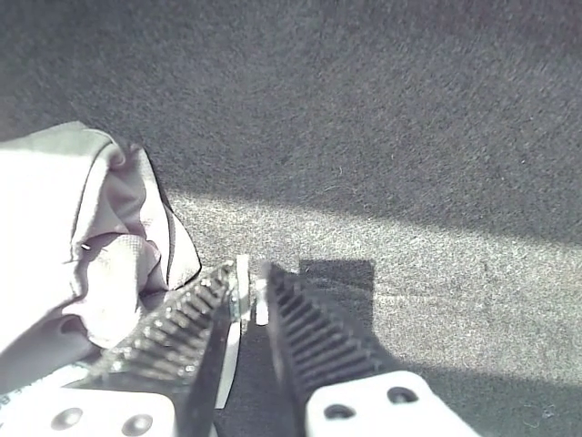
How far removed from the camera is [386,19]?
168mm

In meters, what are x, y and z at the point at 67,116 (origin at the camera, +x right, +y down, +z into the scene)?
(-0.089, -0.040, 0.174)

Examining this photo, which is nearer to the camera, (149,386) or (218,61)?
(149,386)

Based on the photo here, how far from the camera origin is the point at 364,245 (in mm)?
192

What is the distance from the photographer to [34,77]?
0.173m

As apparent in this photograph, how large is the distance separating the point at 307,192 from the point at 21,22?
0.137 meters

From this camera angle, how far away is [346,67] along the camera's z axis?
0.172 metres

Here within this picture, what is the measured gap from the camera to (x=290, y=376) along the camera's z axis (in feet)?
0.286

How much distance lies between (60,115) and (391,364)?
0.530 ft

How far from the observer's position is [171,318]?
0.335 ft

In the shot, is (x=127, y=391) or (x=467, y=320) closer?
(x=127, y=391)

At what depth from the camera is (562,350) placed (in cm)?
21.2

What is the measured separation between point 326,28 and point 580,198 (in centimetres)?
13.9

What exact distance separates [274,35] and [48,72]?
95 mm

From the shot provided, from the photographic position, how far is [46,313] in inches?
5.18

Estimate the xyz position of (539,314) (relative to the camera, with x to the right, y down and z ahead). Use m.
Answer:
(0.129, 0.051, 0.206)

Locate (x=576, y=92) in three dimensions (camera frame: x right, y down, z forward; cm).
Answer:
(12.7, -5.1, 17.7)

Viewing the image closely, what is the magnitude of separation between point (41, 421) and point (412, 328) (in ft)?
0.575

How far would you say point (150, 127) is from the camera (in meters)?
0.176

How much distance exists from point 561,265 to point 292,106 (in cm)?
15.0

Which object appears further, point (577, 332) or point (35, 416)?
point (577, 332)
